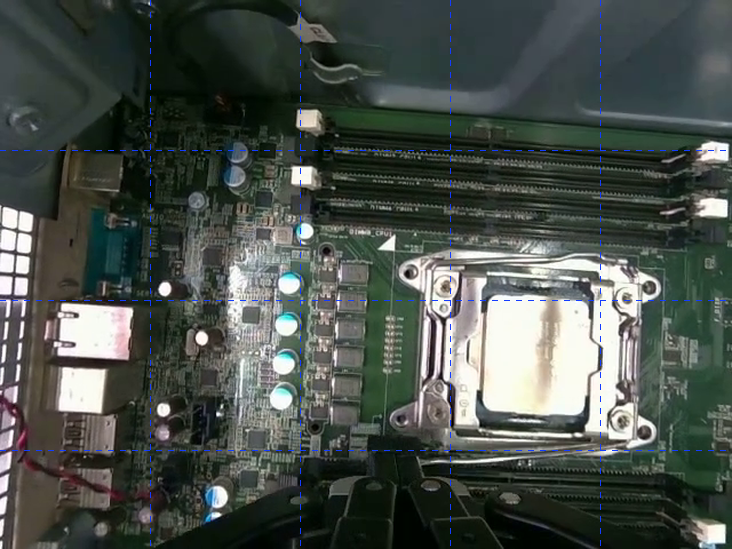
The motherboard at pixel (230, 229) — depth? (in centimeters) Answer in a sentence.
The distance between the lens and the motherboard at pixel (230, 229) is 17.5 cm.
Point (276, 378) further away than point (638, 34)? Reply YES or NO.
YES
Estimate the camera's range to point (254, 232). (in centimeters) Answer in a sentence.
The estimated depth of point (254, 232) from the camera is 17.5 cm.
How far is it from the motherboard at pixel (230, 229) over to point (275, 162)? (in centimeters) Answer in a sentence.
Going straight from the motherboard at pixel (230, 229) to point (275, 162) covers 3.1 cm.
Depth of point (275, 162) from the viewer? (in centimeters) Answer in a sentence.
Seen from the camera, point (275, 162) lies at a depth of 17.6 cm.
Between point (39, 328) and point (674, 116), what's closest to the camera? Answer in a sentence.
Point (39, 328) and point (674, 116) differ in depth, and the closer of them is point (39, 328).
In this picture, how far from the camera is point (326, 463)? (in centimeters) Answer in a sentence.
Point (326, 463) is at a depth of 17.0 cm.
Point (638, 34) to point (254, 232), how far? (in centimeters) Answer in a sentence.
From point (638, 34) to point (254, 232) it is 14.0 cm.
